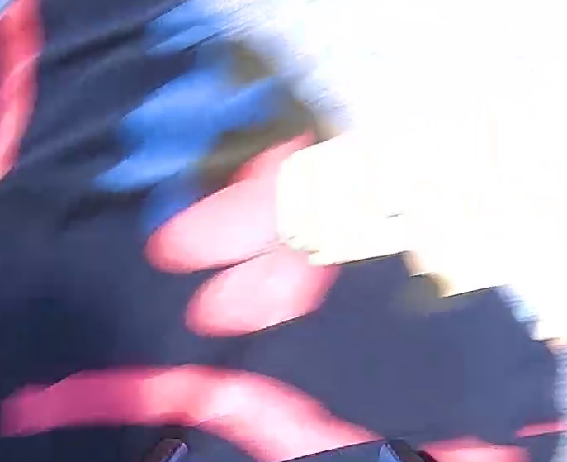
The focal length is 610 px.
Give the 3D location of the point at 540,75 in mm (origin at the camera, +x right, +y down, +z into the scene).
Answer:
(117, -73, 261)

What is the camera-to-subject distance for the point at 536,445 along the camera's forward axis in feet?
0.673

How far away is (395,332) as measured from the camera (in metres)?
0.240

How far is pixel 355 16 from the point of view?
315mm

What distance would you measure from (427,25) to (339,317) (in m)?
0.155

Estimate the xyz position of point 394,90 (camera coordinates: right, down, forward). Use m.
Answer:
(0.053, -0.067, 0.287)

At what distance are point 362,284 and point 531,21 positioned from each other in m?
0.155

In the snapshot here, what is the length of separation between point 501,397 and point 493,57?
156 mm

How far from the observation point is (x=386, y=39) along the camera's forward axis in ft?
0.988

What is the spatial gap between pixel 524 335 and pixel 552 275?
2.6 cm

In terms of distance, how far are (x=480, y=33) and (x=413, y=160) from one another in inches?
3.06

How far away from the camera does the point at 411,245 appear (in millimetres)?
252

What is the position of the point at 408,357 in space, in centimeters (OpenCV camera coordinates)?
(4.9, 4.9, 23.5)

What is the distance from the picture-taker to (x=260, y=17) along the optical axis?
341 mm

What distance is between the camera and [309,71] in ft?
1.020

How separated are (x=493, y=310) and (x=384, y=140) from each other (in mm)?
93

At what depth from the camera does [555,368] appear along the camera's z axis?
0.214 metres

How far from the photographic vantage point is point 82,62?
0.378 metres
